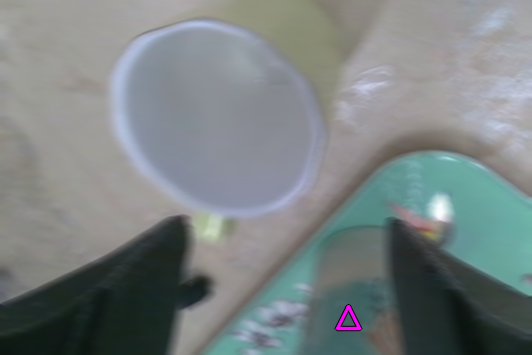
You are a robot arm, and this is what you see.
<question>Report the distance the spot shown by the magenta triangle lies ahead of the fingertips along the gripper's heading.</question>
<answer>20 millimeters</answer>
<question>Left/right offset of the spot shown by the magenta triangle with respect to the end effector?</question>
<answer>right by 29 millimeters</answer>
